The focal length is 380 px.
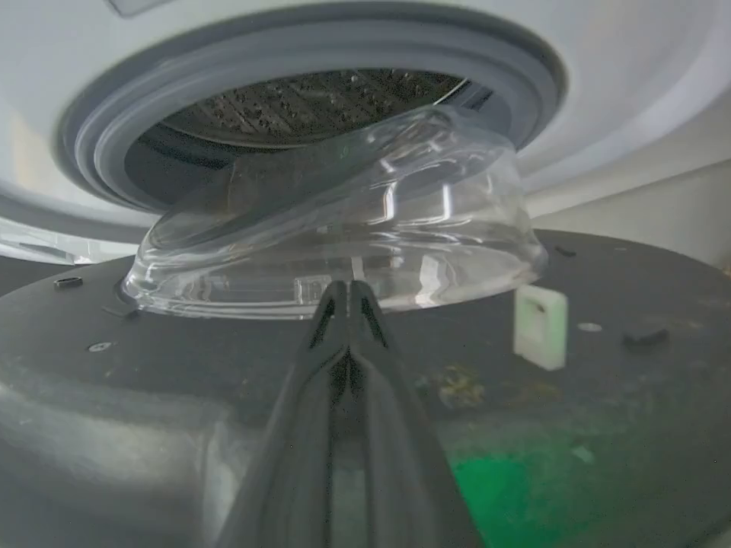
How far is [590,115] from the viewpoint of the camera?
0.238 meters

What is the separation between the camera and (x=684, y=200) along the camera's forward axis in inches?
19.24

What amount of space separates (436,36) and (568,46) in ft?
0.212

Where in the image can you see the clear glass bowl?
(345, 228)

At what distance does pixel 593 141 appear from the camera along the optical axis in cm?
28.2

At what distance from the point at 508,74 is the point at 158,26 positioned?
0.151 metres

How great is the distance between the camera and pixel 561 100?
0.213 meters

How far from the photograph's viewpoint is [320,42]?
0.133m

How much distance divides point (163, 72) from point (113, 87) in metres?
0.024

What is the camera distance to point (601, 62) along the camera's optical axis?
0.179 metres

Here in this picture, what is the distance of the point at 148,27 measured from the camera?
11.0cm

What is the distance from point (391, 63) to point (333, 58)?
1.02 inches

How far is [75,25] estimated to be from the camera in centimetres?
10.3

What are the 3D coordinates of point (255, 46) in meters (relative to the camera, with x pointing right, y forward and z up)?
(-0.039, 0.129, 0.081)

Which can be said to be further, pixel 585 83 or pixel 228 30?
pixel 585 83

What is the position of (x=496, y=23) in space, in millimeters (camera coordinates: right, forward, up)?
(51, 145, 98)

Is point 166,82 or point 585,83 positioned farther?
point 585,83

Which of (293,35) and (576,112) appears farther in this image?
(576,112)
